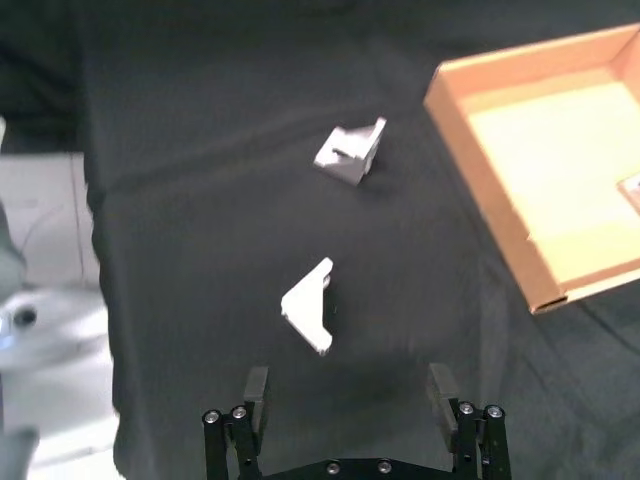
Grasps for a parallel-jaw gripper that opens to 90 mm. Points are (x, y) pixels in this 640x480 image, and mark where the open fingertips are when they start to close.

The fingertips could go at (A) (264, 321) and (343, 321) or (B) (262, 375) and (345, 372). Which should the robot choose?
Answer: A

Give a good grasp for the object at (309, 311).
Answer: [[266, 310], [336, 310]]

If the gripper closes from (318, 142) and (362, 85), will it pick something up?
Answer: No

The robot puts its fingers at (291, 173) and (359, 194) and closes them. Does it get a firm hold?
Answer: No

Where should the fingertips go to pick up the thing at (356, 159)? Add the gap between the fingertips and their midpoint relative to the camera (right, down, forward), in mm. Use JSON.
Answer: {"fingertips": [[320, 143], [387, 159]], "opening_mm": 54, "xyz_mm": [27, -70, 307]}

